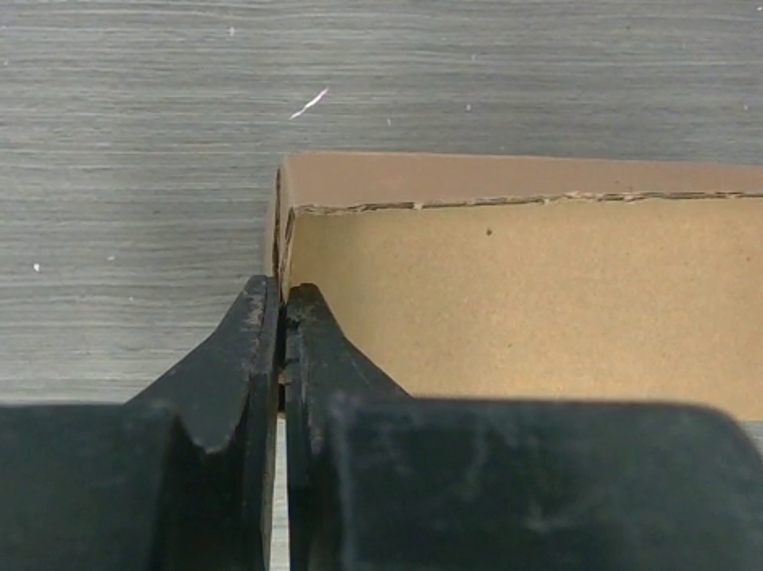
What's the approach-axis offset to the box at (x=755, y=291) from the fingertips?
21 millimeters.
What side-to-side motion aligns the claw with the box?
127 millimeters to the right.
